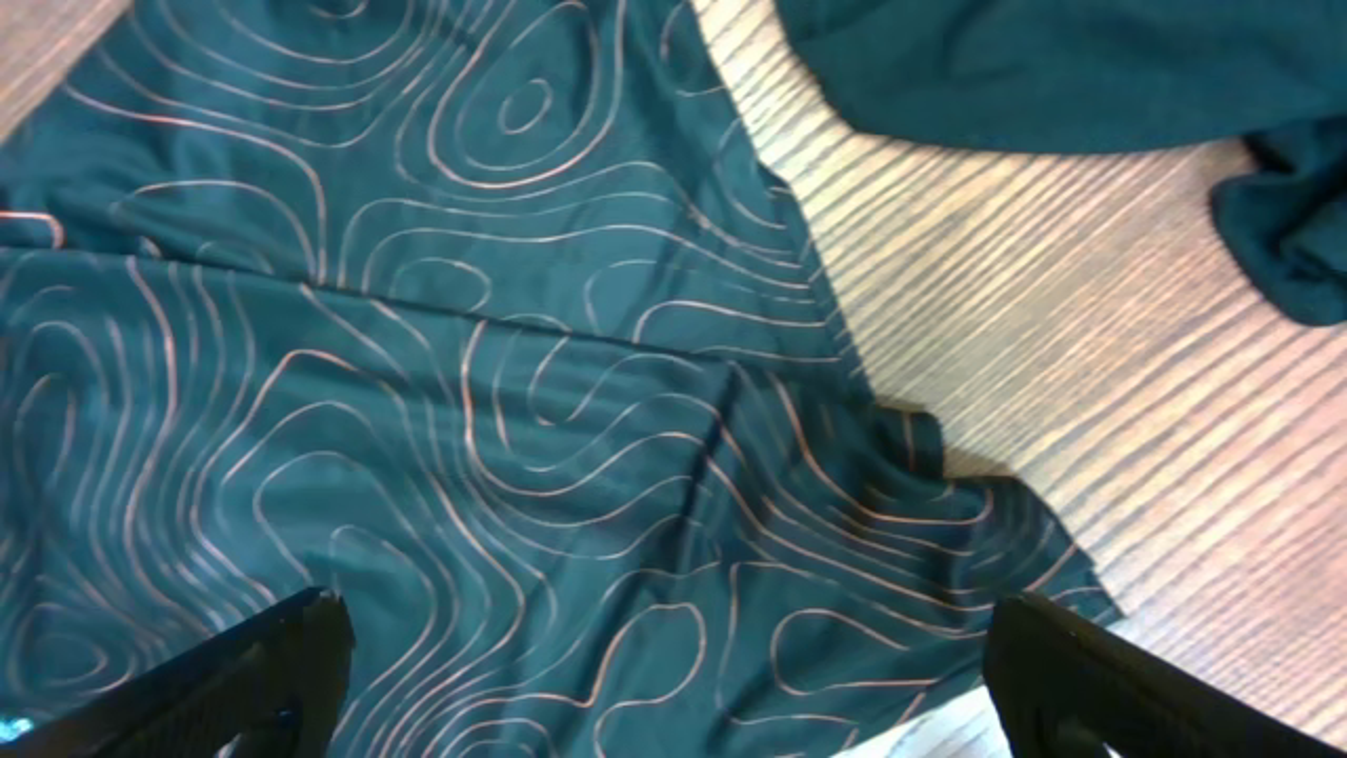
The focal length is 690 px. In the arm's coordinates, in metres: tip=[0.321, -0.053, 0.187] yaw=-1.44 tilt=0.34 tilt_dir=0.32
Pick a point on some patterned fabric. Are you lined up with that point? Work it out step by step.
Patterned fabric: at (432, 367)
Going straight down, the gripper lands at: (700, 416)
Error right in the picture ≈ -0.118 m
Error up in the picture ≈ 0.020 m
Picture right, in the arm's axes = (cos(yaw), sin(yaw)) = (cos(-1.44), sin(-1.44)) = (0.130, -0.991)
Picture up, in the arm's axes = (-sin(yaw), cos(yaw)) = (0.991, 0.130)
Move = error right × picture right + error up × picture up = -0.118 × (0.130, -0.991) + 0.020 × (0.991, 0.130) = (0.004, 0.120) m
Goal = tip + move = (0.321, -0.053) + (0.004, 0.120) = (0.325, 0.067) m
Distance to move = √(0.004² + 0.120²) = 0.120 m
Lined up (within 0.02 m)? 0.120 ≥ 0.02, so no
